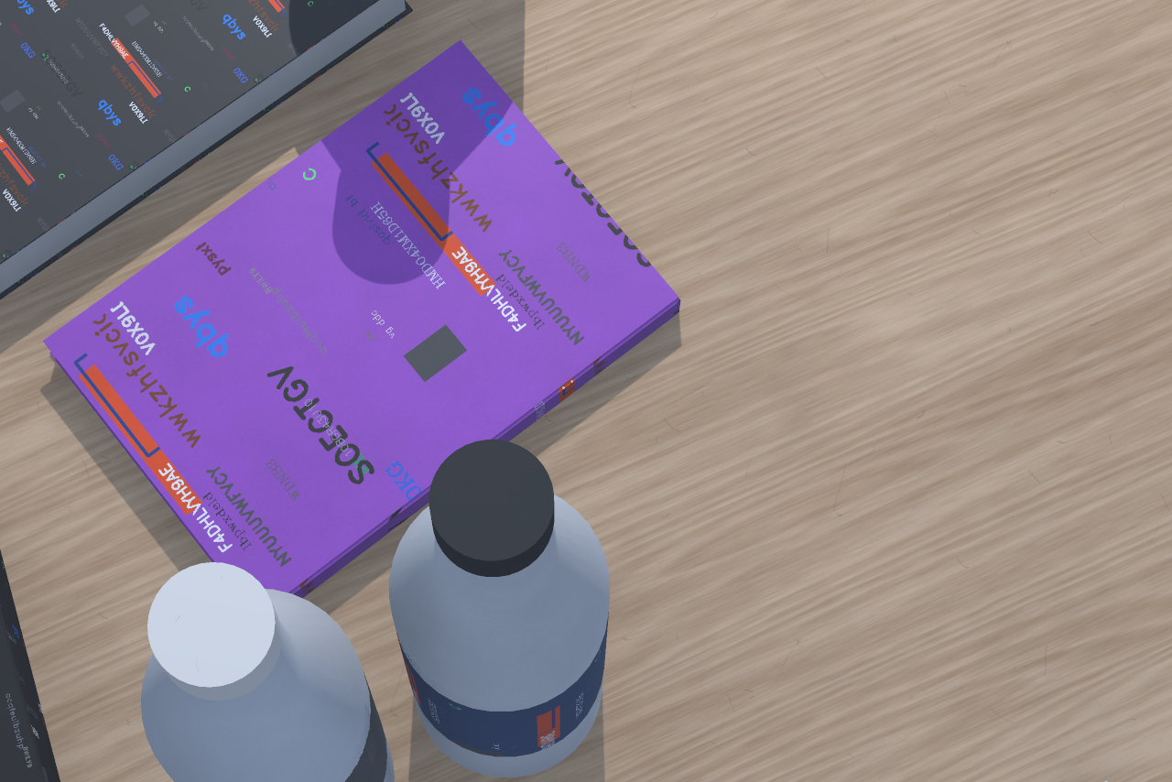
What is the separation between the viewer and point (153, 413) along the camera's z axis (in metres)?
0.890

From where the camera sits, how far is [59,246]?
3.005 feet

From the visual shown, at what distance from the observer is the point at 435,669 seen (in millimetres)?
737

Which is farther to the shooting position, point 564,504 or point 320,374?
point 320,374

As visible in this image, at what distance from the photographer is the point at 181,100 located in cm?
90.9

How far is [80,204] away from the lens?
89.8 cm

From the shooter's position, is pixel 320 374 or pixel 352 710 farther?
pixel 320 374

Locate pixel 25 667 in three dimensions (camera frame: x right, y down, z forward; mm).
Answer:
(-176, 87, 865)

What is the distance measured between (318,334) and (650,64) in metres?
0.150

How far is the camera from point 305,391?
89.3 centimetres

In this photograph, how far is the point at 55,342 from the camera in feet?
2.942

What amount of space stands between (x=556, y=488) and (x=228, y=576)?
257 millimetres

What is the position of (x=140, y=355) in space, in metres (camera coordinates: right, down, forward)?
(-0.145, -0.011, 0.896)

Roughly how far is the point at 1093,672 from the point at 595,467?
173 millimetres

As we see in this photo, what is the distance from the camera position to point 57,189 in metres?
0.899

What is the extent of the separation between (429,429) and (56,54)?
0.583 ft
